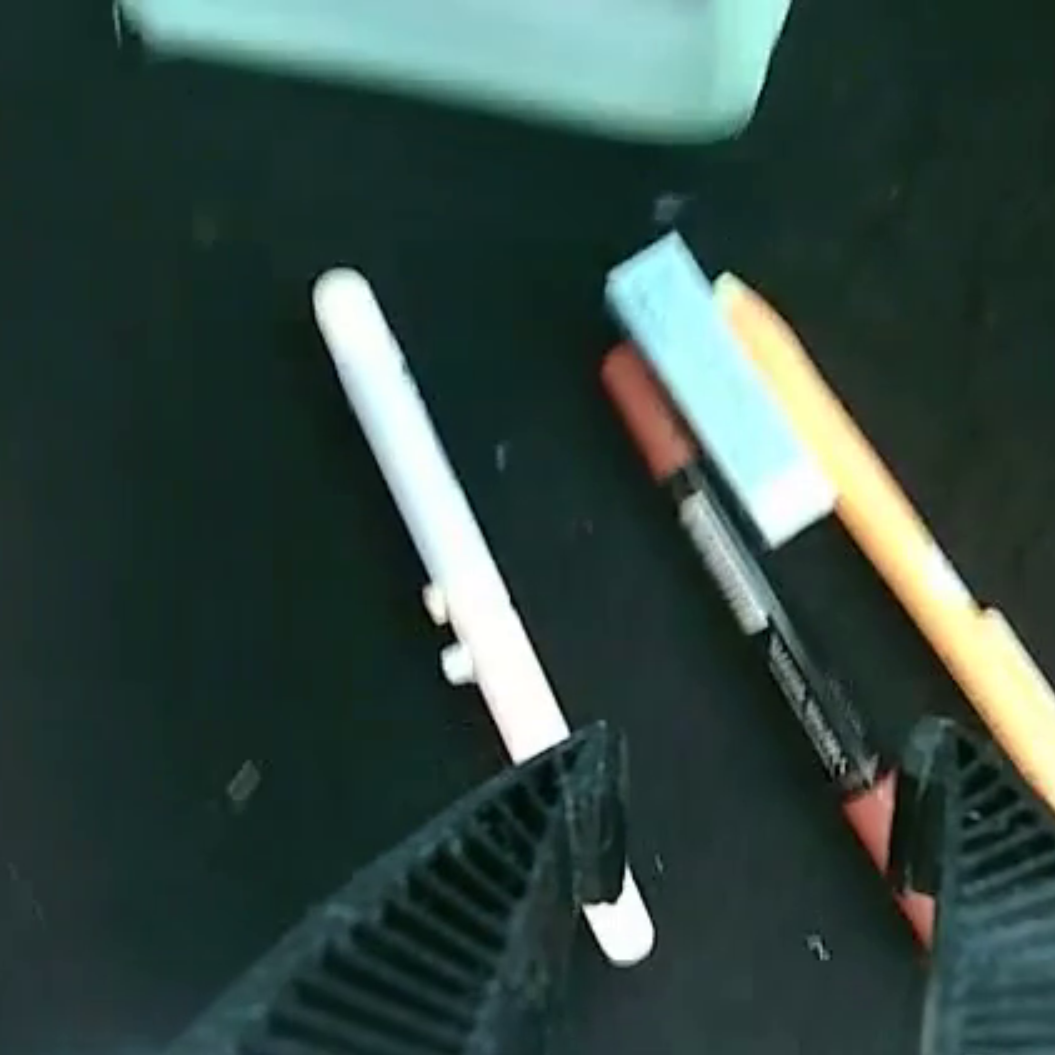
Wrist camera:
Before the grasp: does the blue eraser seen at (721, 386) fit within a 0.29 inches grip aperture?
No.
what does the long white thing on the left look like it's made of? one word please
plastic
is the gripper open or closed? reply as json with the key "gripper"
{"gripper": "open"}
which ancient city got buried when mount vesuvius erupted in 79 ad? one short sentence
pompeii was buried by the eruption.
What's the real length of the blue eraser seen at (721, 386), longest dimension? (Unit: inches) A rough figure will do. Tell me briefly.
A ruler laid along the blue eraser seen at (721, 386) would read about 3 inches.
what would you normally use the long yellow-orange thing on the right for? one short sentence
it's normally used for writing or drawing.
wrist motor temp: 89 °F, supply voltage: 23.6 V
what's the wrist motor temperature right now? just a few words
89 °F
